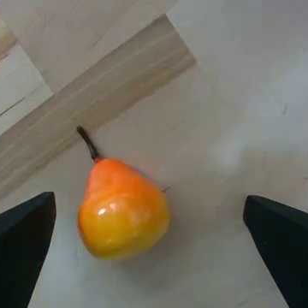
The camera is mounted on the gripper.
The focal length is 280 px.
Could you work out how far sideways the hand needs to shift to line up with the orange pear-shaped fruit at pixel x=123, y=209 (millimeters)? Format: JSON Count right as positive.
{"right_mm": -11}
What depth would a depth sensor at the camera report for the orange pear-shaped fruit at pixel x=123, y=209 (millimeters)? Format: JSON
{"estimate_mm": 88}
